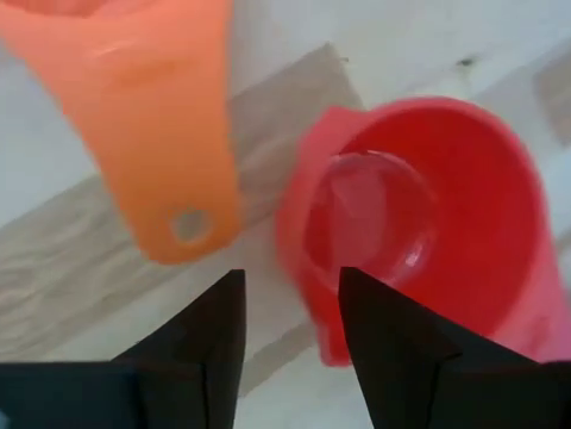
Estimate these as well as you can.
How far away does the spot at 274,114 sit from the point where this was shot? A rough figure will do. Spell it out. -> fifteen centimetres
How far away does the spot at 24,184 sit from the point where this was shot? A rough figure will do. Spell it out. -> thirteen centimetres
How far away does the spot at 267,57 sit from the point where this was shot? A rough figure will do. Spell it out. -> fifteen centimetres
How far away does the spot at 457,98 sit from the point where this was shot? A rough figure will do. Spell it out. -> seventeen centimetres
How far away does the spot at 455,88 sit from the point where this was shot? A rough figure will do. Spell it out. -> seventeen centimetres
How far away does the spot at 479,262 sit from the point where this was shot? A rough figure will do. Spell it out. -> fourteen centimetres
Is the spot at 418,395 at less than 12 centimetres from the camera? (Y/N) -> Y
